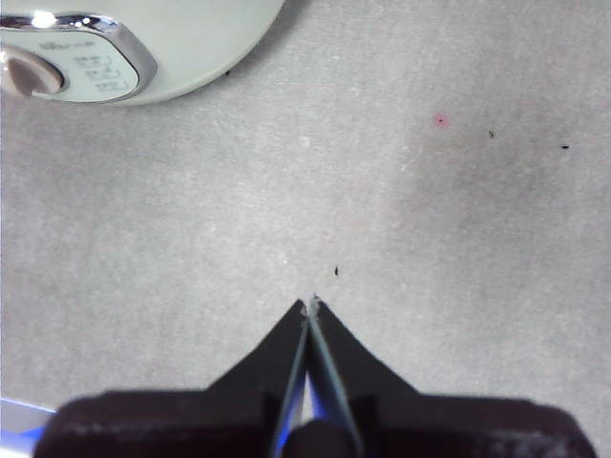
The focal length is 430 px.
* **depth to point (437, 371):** 28.7 cm
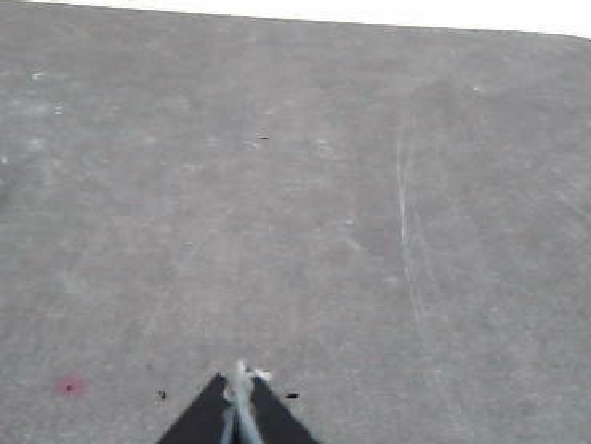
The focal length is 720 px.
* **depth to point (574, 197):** 46.4 cm
